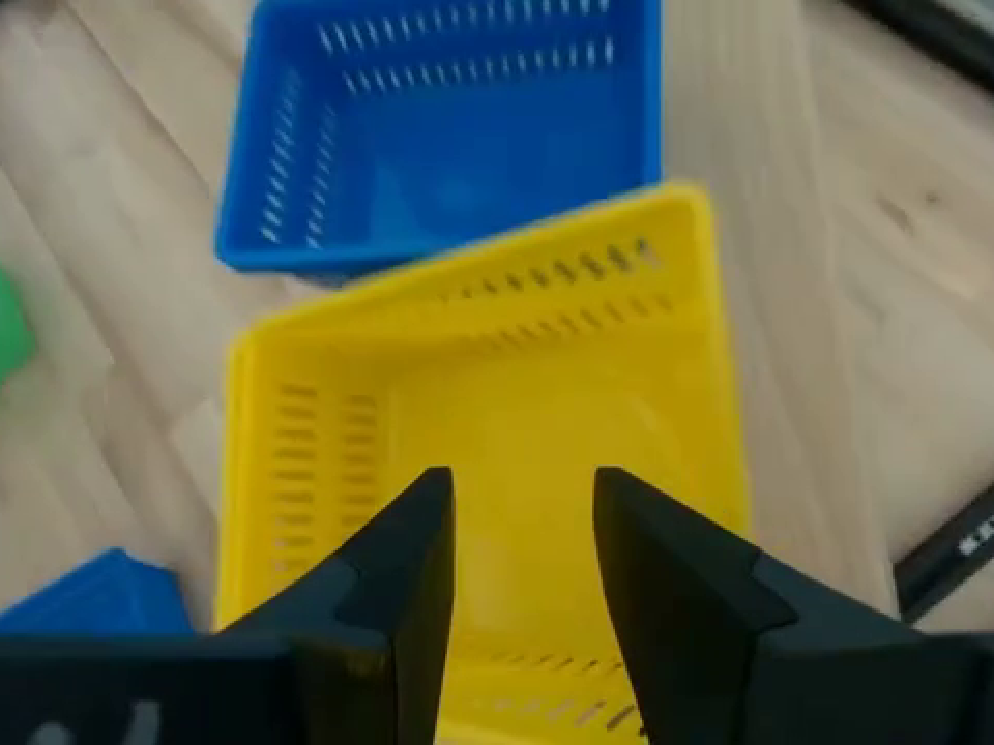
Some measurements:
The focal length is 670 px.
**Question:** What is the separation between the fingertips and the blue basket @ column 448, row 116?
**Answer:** Approximately 221 mm.

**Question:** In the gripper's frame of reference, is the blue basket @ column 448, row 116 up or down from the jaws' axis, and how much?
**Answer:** Up: 59 mm.

